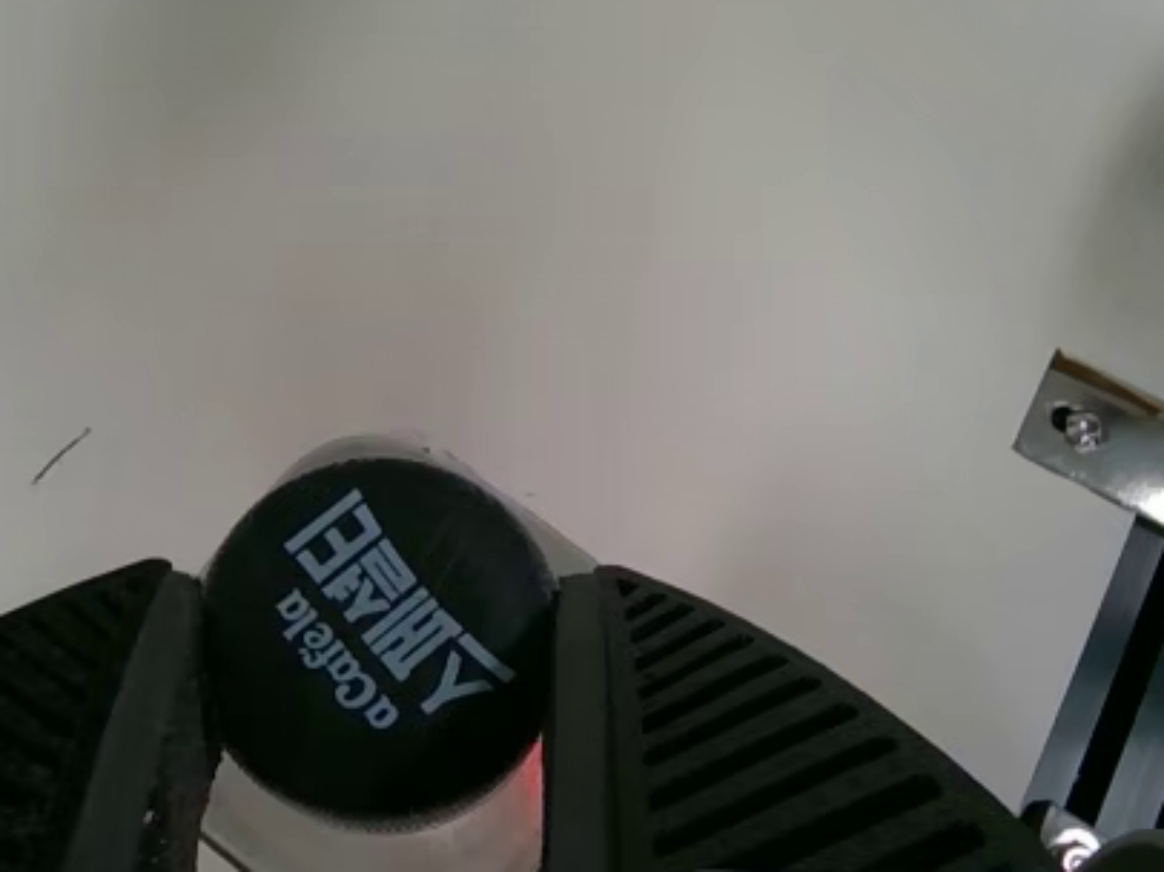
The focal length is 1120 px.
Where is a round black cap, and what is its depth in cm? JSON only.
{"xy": [379, 595], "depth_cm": 12.1}
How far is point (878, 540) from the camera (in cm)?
32.1
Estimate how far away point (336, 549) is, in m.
0.123
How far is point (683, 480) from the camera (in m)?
0.326
